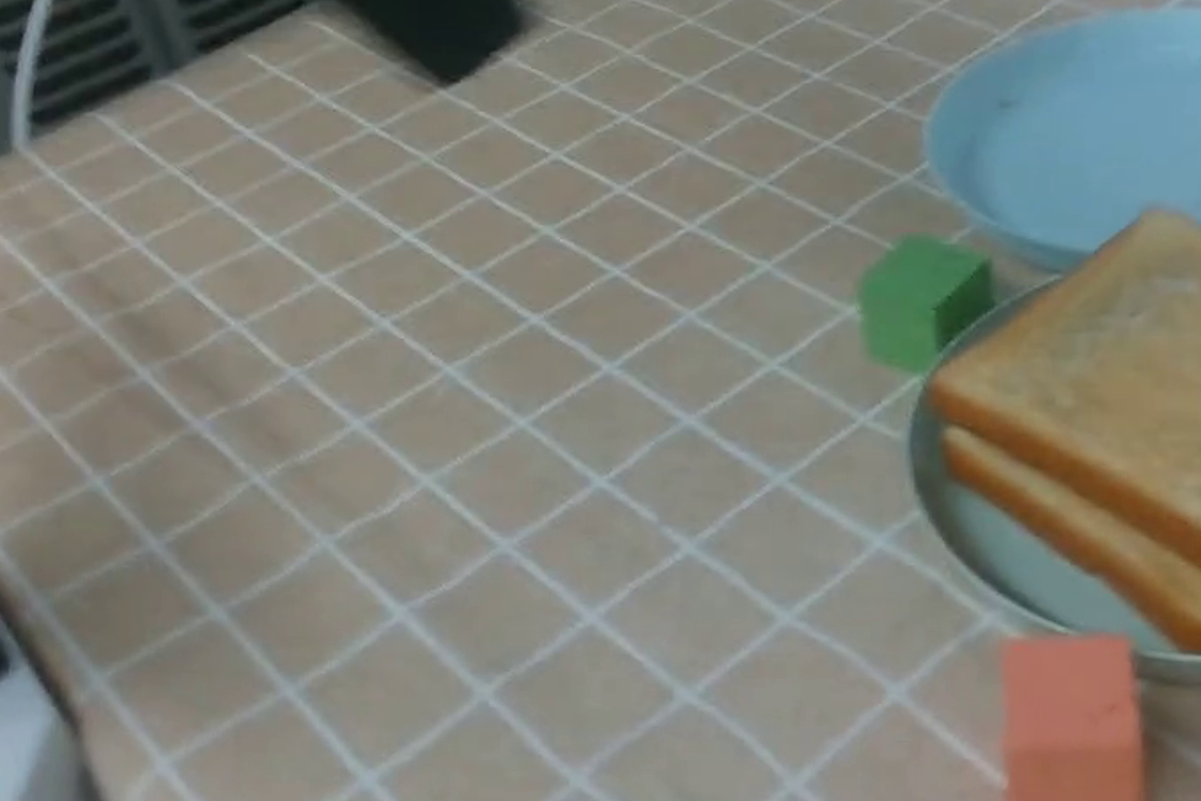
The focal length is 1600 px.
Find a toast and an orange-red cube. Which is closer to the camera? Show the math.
Toast: pixel (1191, 381), depth ≈ 48.4 cm
Orange-red cube: pixel (1072, 692), depth ≈ 41.3 cm
Depths: 41.3 < 48.4
Closer: orange-red cube
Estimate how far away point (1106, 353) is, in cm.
49.9
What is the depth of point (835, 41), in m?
0.781
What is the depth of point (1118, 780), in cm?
40.6
